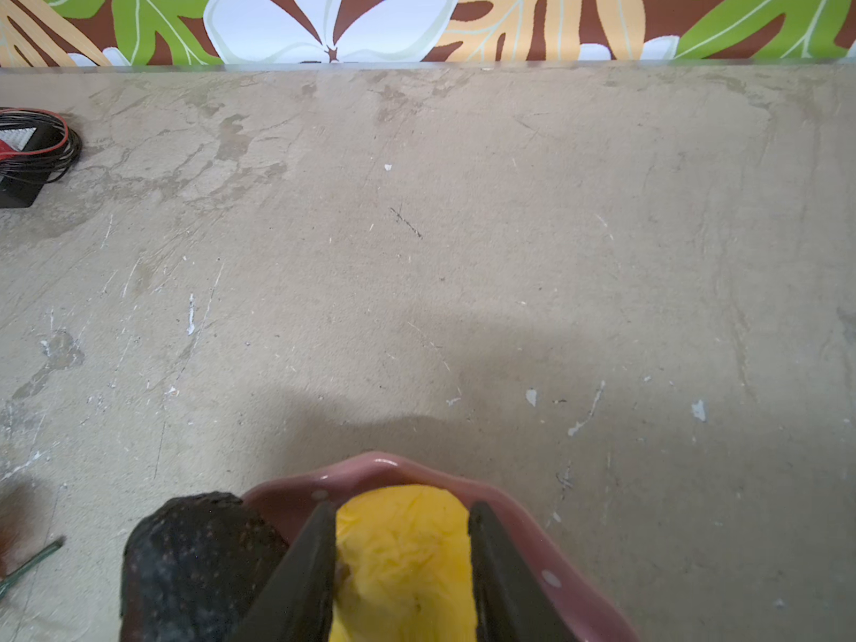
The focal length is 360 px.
Which sideways nudge to the yellow plastic lemon at (402, 527) is the risky one with the dark bumpy plastic avocado at (203, 553) nearby, right or left from the camera's view?
left
If the robot shifts sideways to the camera's left, does it go away from or toward the pink dish at (284, 500)?
toward
If the yellow plastic lemon at (402, 527) were shoved sideways into the dark bumpy plastic avocado at (203, 553), which side of the yellow plastic lemon at (402, 527) would take the hit, right or left, as the camera sees it?
left
